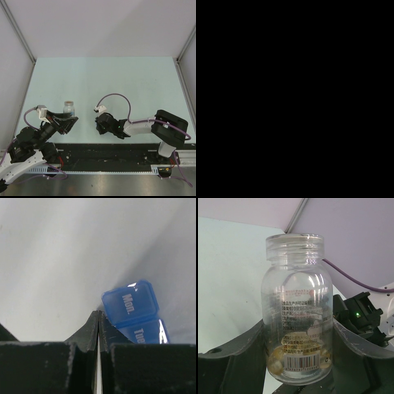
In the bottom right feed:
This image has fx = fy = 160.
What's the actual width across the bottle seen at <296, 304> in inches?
Approx. 1.9 inches
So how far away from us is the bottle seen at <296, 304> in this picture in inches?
Approx. 3.8 inches
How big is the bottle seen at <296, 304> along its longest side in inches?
Approx. 3.6 inches
